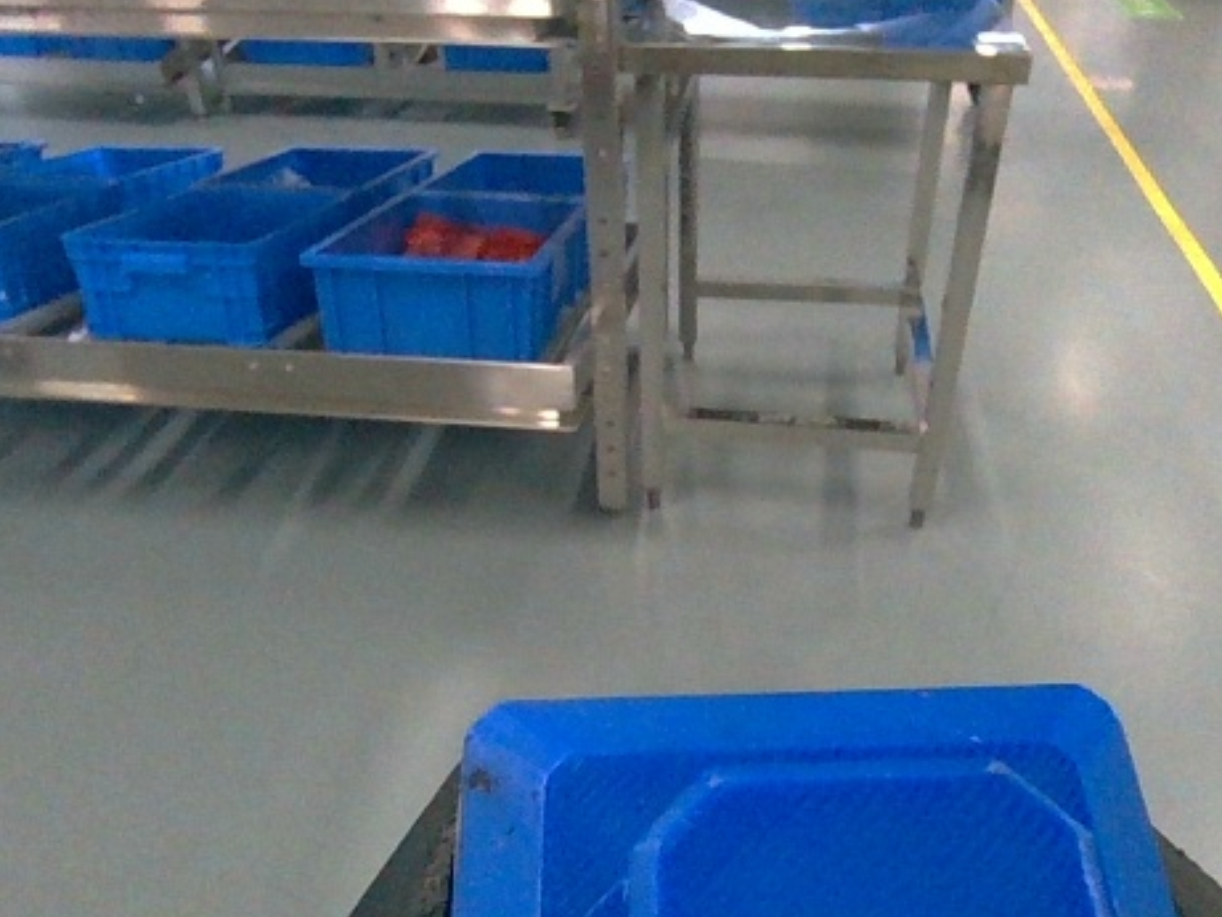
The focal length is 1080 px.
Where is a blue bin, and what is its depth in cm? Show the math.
Location: (388, 306)
Edge pixels: (308, 267), (575, 283)
Size in the image = √((575 - 308)² + (283 - 267)²) = 267 px
True size ≈ 40.1 cm
Distance = focal length × true size / size in the image = 1080 × 40.1 / 267 = 162.2 cm
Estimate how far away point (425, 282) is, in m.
1.54
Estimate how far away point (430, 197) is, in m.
1.94
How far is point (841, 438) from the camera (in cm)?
178.3
